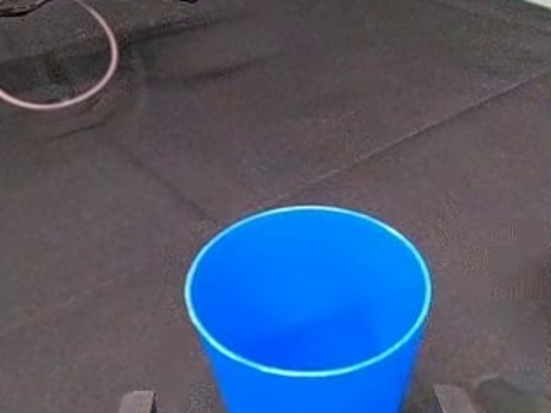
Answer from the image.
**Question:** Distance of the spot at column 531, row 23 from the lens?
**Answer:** 50.6 centimeters or so.

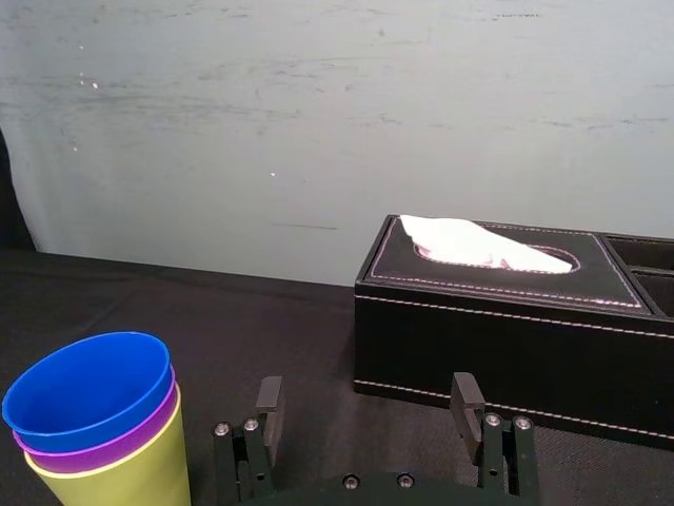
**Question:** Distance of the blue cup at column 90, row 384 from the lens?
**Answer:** 20.7 centimeters or so.

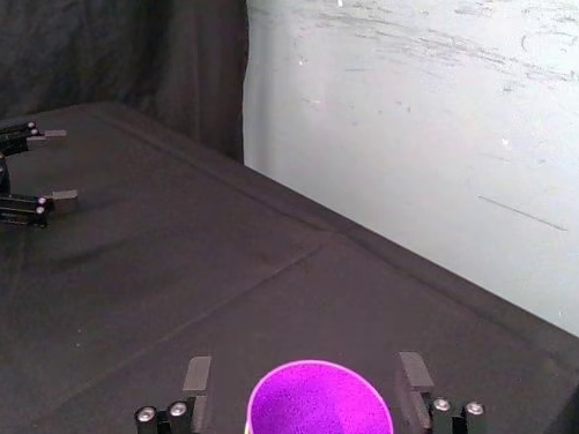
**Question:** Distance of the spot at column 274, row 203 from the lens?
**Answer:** 54.2 centimeters or so.

